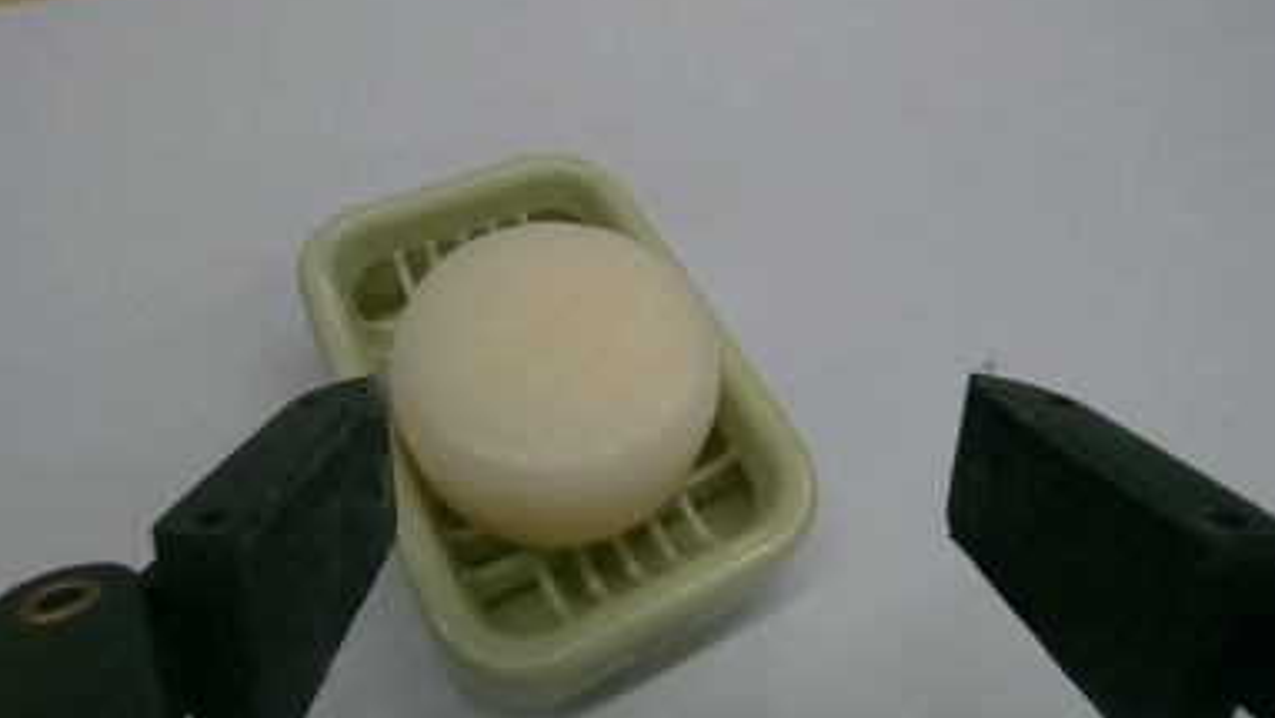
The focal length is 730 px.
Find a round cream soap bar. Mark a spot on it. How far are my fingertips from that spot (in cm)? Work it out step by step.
Where the fingertips would meet: at (656, 422), depth ≈ 11.4 cm
Round cream soap bar: at (555, 382), depth ≈ 13.4 cm
Forward = object depth - fingertip depth = 13.4 - 11.4 = 2.0 cm
Right of the fingertips ≈ -1.7 cm
Down from the fingertips ≈ -0.6 cm
Straight-line distance = sqrt(forward^2 + right^2 + down^2) = sqrt(2.0^2 + (-1.7)^2 + (-0.6)^2) = 2.7 cm
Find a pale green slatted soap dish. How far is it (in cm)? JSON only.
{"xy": [772, 515], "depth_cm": 14.6}
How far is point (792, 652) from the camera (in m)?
0.162
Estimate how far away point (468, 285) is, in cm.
14.4
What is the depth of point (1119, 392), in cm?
20.4
